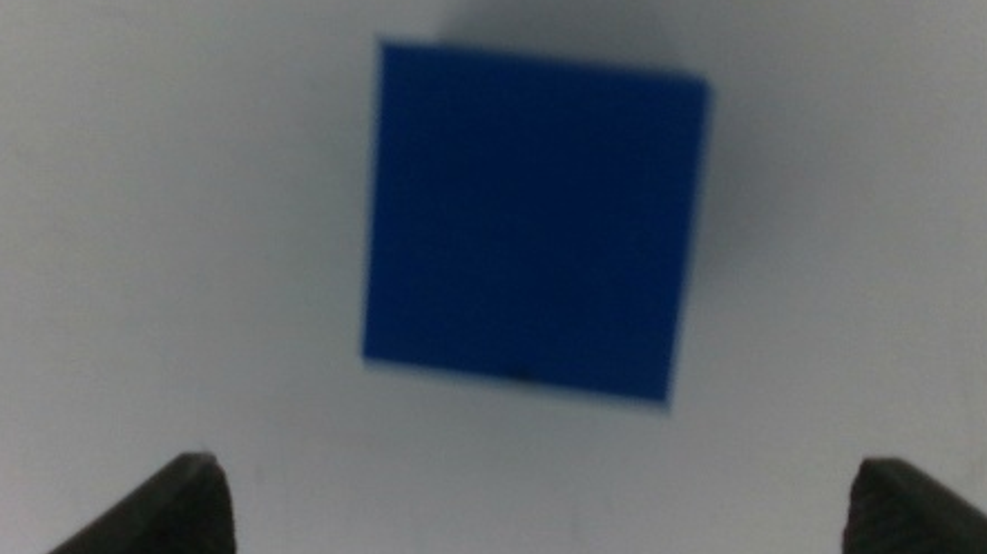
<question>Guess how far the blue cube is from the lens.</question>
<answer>15.5 cm.</answer>
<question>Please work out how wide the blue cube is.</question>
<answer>4.9 cm.</answer>
